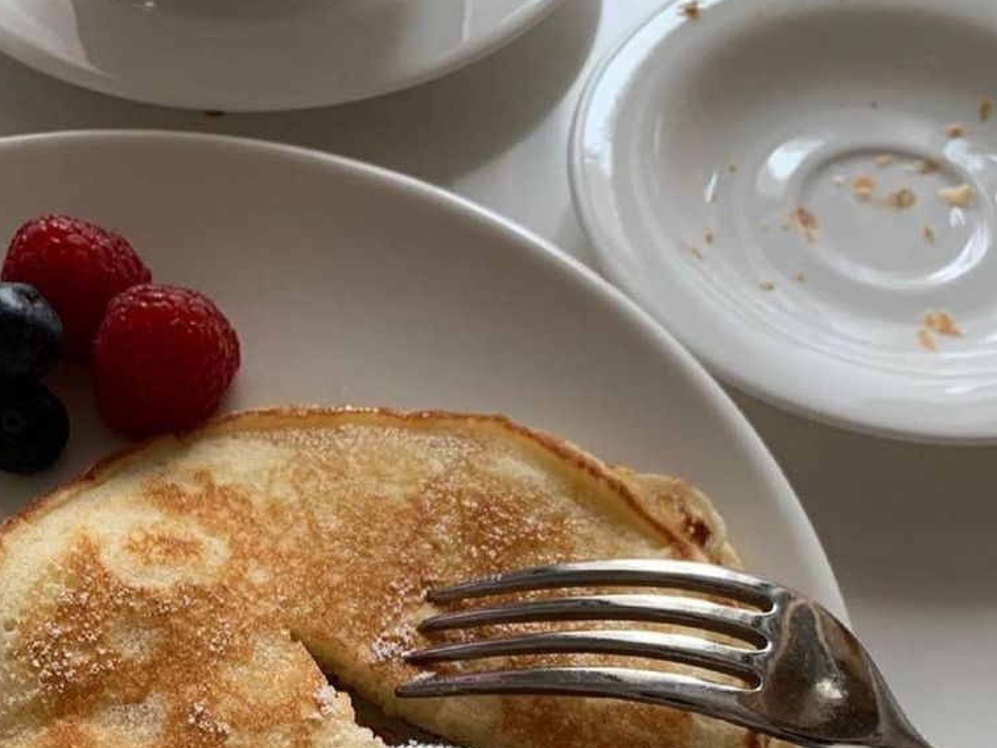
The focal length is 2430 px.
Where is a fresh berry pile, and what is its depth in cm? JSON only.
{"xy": [31, 342], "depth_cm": 37.0}
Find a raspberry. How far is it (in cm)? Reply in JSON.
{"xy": [163, 361], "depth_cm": 36.9}
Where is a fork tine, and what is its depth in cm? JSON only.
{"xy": [596, 689], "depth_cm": 33.4}
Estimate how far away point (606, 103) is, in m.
0.427
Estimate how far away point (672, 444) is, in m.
0.374
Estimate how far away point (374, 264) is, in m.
0.395
